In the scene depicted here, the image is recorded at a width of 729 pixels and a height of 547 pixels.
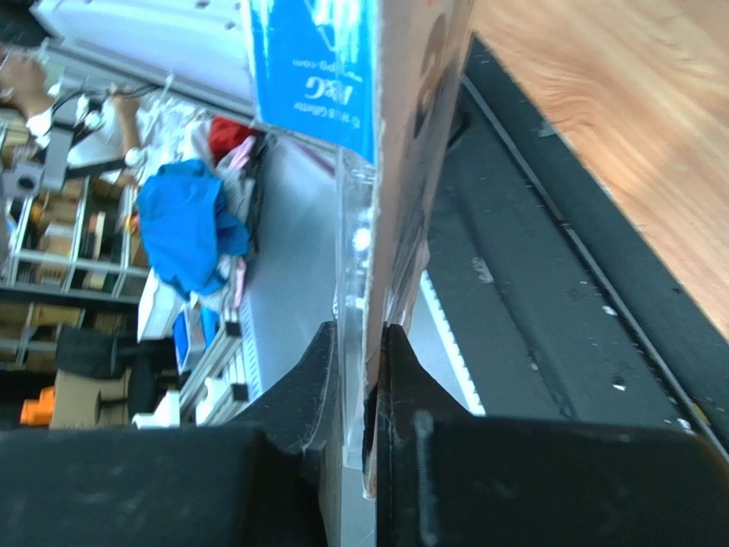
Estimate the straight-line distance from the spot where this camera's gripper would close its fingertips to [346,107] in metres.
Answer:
0.084

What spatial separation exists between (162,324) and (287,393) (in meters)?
3.346

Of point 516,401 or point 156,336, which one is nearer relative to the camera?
point 516,401

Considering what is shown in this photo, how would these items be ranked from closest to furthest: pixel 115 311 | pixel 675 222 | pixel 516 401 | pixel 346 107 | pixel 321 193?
pixel 346 107, pixel 675 222, pixel 516 401, pixel 321 193, pixel 115 311

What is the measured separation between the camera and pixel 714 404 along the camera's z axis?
25.0 cm

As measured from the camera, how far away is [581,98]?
338 mm

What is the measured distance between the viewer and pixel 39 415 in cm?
325.7

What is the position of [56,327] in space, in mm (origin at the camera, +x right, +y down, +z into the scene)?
(-2801, 493, 4382)

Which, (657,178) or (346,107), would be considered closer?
(346,107)

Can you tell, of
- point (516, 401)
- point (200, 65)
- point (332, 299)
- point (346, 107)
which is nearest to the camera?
point (346, 107)

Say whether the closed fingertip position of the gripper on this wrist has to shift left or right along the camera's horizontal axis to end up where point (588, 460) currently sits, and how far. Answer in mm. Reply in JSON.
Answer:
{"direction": "right", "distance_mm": 17}

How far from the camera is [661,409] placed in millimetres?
263

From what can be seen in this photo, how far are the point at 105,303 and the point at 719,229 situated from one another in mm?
4677

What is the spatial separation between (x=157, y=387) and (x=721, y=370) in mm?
3567

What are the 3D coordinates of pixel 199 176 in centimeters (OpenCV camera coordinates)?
(-26.4, -15.5, 77.8)

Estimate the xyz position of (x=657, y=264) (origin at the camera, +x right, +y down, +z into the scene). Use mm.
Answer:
(169, -5, 283)

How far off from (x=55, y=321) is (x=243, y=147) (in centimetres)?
439.6

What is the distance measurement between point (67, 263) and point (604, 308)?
4.456 metres

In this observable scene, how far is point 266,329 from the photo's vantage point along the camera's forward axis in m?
0.703

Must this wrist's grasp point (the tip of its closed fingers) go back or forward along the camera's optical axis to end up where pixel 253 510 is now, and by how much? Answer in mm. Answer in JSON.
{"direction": "back", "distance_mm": 115}

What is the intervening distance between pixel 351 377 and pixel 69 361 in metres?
3.954

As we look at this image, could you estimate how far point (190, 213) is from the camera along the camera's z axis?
2.446ft

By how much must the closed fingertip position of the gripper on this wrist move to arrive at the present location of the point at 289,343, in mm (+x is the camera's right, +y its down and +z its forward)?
(-95, 75, 486)

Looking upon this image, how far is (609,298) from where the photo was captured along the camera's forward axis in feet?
0.989

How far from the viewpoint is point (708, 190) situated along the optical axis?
0.863 ft

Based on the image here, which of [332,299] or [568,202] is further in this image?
[332,299]

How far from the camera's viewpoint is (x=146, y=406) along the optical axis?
10.747 feet
